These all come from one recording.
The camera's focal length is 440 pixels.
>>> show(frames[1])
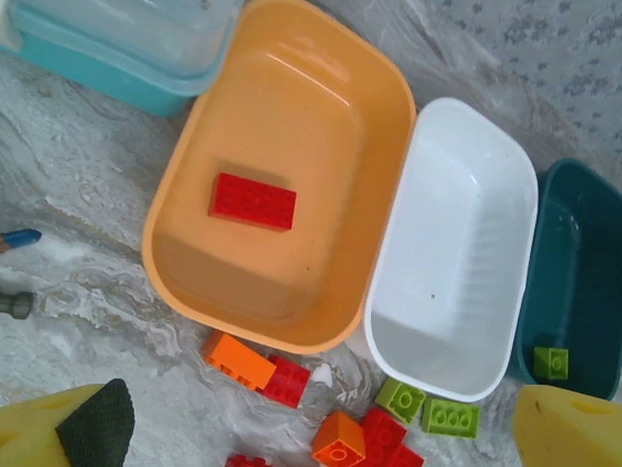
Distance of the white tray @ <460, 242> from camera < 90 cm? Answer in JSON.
{"estimate": true}
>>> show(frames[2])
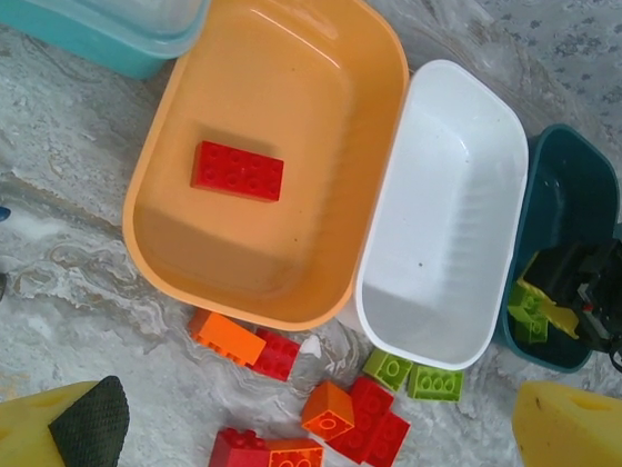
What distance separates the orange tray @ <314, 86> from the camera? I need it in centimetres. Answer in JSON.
{"estimate_cm": 37.2}
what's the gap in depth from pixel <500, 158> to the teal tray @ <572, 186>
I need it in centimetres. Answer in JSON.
{"estimate_cm": 9.3}
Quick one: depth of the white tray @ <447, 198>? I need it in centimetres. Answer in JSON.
{"estimate_cm": 44.8}
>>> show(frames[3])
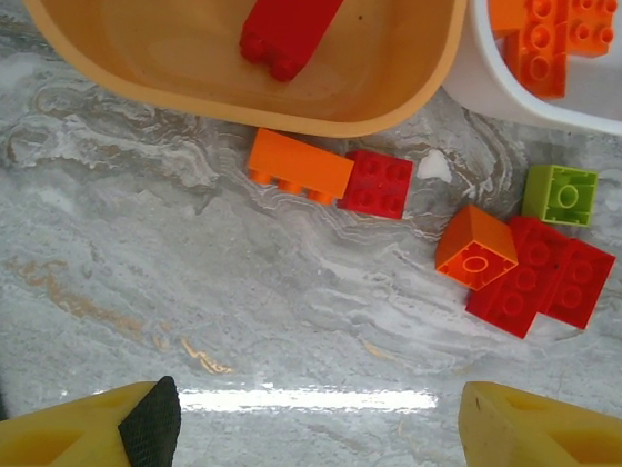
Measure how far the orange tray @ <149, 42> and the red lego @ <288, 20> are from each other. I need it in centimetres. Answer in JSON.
{"estimate_cm": 7.0}
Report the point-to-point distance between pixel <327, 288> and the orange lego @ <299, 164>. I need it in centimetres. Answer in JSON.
{"estimate_cm": 7.7}
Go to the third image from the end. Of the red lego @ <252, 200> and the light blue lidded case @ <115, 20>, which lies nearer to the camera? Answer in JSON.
{"estimate": "light blue lidded case"}
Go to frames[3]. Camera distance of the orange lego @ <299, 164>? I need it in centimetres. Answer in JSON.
{"estimate_cm": 20.3}
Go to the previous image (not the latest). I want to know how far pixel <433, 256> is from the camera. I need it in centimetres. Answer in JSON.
{"estimate_cm": 43.7}
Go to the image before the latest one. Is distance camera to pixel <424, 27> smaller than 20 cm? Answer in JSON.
{"estimate": false}
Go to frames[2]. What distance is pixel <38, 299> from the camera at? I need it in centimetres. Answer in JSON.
{"estimate_cm": 27.1}
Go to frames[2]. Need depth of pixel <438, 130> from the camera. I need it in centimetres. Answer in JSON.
{"estimate_cm": 44.0}
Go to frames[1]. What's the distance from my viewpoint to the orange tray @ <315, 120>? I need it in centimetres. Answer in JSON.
{"estimate_cm": 39.0}
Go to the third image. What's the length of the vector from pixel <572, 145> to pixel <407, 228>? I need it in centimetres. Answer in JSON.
{"estimate_cm": 11.9}
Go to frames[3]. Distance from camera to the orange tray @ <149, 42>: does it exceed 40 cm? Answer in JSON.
{"estimate": false}
